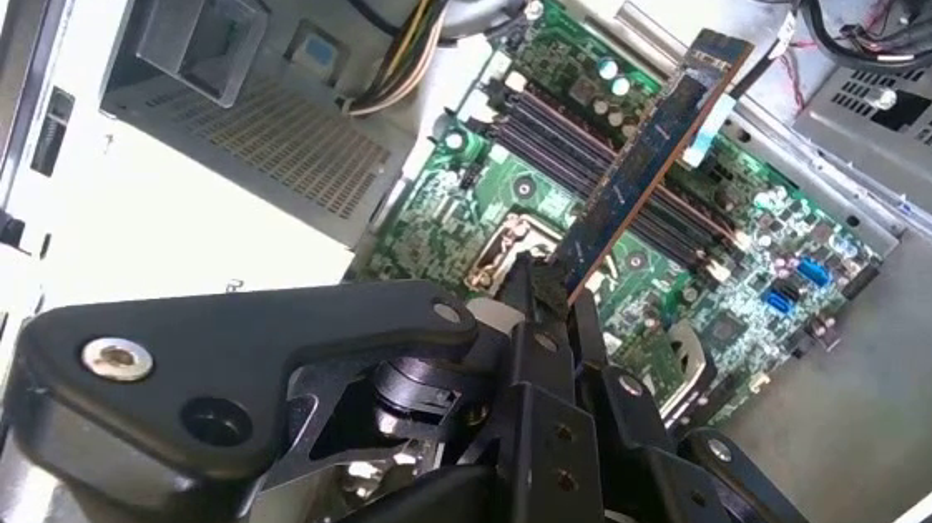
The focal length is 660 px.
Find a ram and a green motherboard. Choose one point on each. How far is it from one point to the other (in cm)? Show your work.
Ram: pixel (650, 150), depth ≈ 14.8 cm
Green motherboard: pixel (499, 201), depth ≈ 35.1 cm
Offset across the image ≈ 5.2 cm
Depth offset = 35.1 - 14.8 = 20.3 cm
Straight-line distance = sqrt(offset across the image^2 + depth offset^2) = sqrt(5.2^2 + 20.3^2) = 21.0 cm
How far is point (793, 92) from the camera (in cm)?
34.1
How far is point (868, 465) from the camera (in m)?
0.320
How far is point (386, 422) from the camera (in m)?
0.106
